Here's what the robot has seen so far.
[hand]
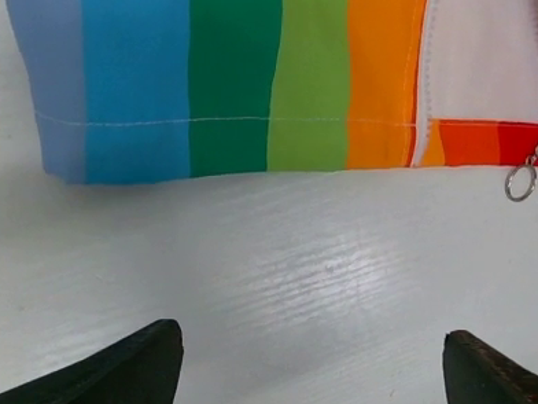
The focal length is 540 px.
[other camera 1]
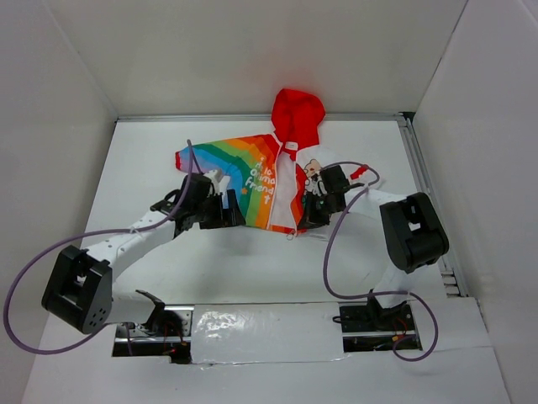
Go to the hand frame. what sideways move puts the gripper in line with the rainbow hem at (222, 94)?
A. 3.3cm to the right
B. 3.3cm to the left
B

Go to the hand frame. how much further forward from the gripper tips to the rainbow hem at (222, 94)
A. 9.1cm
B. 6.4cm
A

